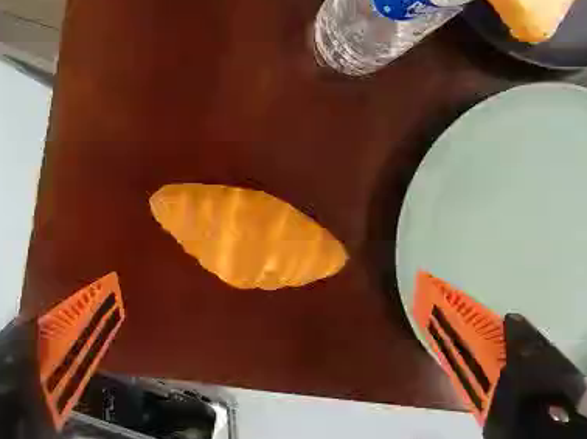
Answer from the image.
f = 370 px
greater camera distance (the croissant, the dark table) = dark table
the dark table ↔ the green plate distance (inches) = 10
length (the croissant) (inches) = 5
